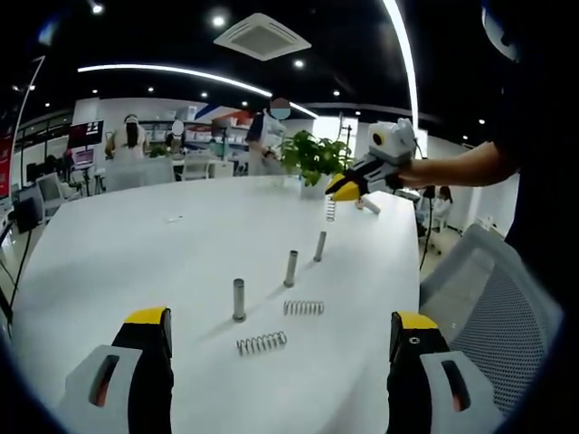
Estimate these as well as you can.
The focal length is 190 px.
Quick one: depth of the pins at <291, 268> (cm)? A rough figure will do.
~27 cm

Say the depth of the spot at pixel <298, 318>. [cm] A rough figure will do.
~22 cm

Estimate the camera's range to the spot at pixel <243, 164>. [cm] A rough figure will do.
~460 cm

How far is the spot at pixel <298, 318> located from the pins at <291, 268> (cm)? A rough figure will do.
~8 cm

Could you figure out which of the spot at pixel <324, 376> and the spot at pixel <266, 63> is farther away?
the spot at pixel <266, 63>

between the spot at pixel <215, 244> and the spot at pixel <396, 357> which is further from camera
the spot at pixel <215, 244>

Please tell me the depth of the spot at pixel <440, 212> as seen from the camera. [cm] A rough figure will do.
~234 cm

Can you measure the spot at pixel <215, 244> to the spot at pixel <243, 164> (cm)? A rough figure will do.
~461 cm

